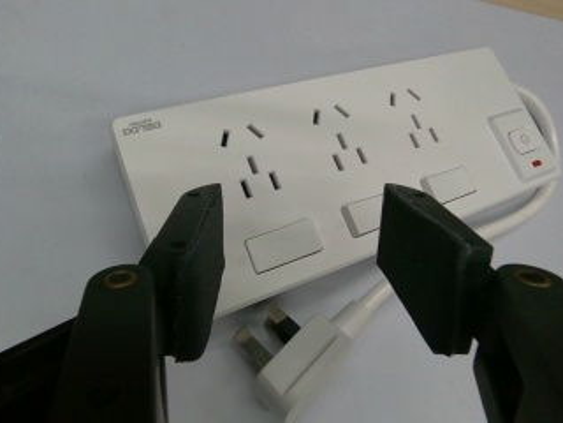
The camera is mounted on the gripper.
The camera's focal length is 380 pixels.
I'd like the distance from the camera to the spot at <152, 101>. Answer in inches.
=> 7.1 inches
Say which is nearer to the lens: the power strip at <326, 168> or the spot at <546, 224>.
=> The power strip at <326, 168>
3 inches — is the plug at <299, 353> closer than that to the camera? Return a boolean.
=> False
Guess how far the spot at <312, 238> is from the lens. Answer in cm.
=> 15.3 centimetres
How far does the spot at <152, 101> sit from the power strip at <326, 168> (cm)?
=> 8.8 centimetres
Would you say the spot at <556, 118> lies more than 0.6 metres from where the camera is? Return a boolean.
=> False
